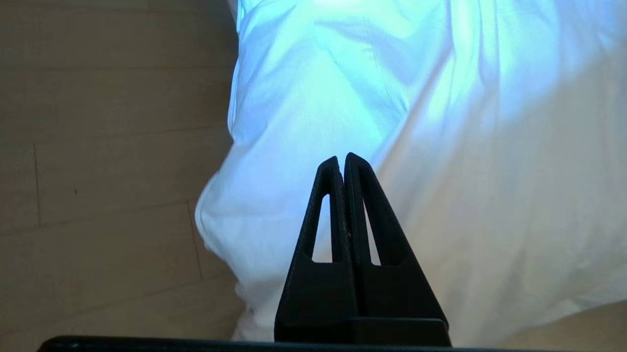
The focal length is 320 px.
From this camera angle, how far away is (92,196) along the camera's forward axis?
709 millimetres

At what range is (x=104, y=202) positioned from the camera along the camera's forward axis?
0.716m

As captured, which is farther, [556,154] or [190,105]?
[190,105]

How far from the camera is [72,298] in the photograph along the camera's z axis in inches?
25.48

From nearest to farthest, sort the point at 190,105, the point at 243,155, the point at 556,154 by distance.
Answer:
the point at 243,155
the point at 556,154
the point at 190,105

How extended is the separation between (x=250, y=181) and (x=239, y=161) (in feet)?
0.068

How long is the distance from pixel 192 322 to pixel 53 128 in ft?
1.778

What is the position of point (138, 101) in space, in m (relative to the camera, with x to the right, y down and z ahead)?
(-0.443, -0.201, 0.799)

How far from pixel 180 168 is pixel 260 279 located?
61.6cm

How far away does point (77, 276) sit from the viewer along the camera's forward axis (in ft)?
2.168

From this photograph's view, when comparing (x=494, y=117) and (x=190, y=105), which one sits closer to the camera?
(x=494, y=117)

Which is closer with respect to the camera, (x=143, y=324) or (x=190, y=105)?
(x=143, y=324)

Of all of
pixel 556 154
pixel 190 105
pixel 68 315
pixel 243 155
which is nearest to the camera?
pixel 243 155

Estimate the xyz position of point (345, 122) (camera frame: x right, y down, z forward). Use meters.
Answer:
(0.027, -0.052, 0.284)

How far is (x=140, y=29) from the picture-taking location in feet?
2.788

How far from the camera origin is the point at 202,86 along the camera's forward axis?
0.874 metres

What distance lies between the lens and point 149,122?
79.7 centimetres

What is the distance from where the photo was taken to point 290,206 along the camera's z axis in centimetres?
26.9

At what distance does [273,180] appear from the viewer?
27.0 cm

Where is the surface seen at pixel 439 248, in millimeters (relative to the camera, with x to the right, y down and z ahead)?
(113, 61, 286)

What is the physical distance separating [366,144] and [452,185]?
0.090m

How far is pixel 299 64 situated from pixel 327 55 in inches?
1.11

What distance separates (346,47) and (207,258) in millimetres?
632
